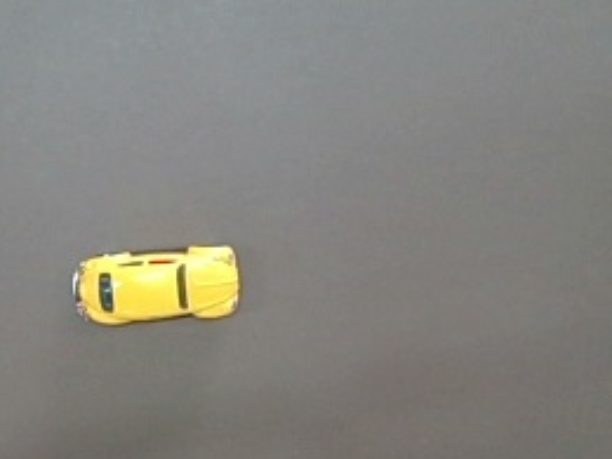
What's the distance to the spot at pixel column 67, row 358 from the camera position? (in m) 0.612
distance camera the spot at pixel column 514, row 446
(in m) 0.657
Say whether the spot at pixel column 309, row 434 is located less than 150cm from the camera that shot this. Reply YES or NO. YES
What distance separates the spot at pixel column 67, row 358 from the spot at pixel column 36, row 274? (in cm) 6.2
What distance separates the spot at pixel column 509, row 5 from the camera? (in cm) 63.7
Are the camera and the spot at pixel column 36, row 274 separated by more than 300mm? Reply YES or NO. YES
